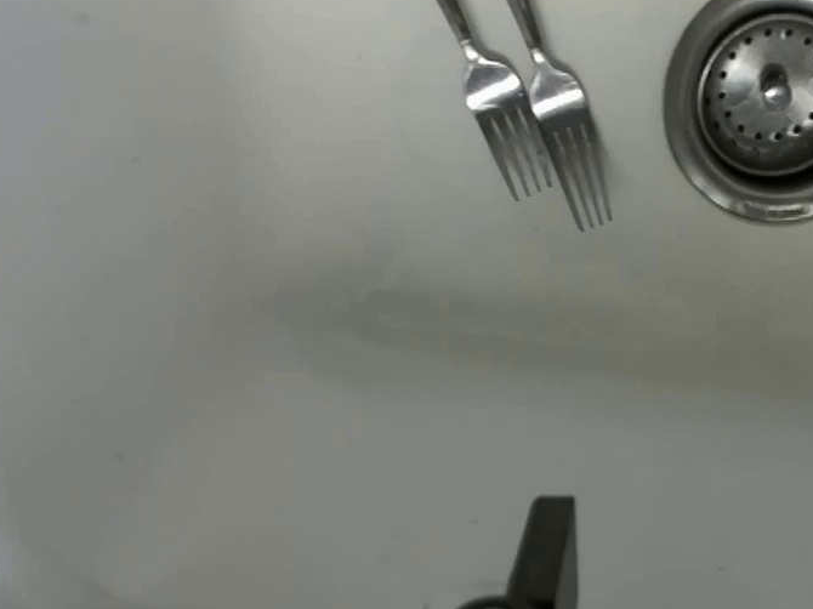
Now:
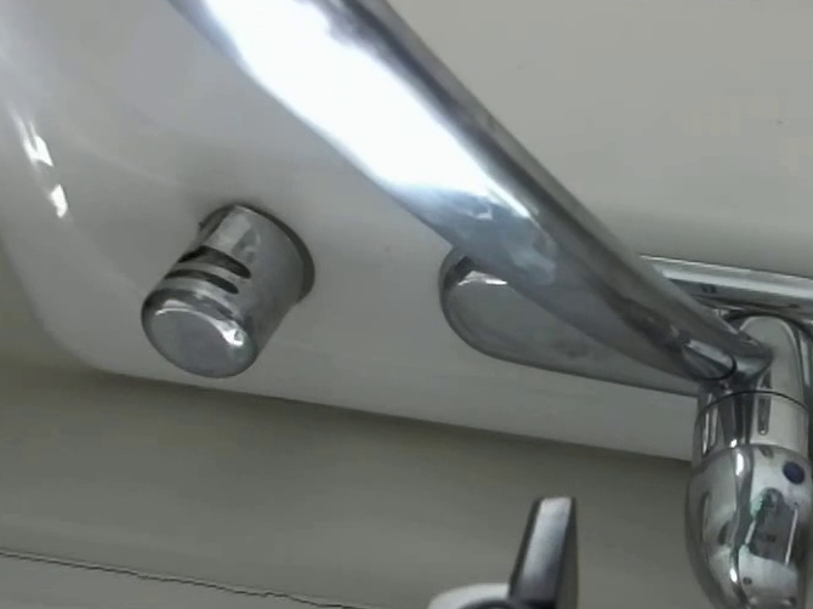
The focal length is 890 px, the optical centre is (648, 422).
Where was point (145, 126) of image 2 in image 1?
[102, 602]
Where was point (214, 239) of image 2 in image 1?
out of view
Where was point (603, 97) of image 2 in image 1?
hidden
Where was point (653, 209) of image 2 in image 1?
out of view
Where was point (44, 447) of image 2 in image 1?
out of view
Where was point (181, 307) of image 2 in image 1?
out of view
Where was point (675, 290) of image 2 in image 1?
out of view
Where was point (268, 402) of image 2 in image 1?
out of view
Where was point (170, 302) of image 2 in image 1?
out of view
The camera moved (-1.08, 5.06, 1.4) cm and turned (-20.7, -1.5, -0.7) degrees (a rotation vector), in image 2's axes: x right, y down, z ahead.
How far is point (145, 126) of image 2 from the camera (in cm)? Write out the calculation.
In image 1: (102, 602)
Lens distortion: small
With the camera's turn undone = (102, 602) rotated by (20.7, 1.5, 0.7) degrees = (136, 270)
Disparity in y = 270 - 126 = 144 px
Pixels from centre = 270 - 422 = -152 px
Depth = (focal length * move down - pixels from centre * move ahead) / disparity = (890 * 5.06 - (-152) * 1.4) / 144 = (4503.4 - (-212.8)) / 144 = 4716.2 / 144 = 32.8 cm
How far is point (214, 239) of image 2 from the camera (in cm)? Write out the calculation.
In image 1: out of view, so can't triangulate
Depth ≈ 33.2 cm
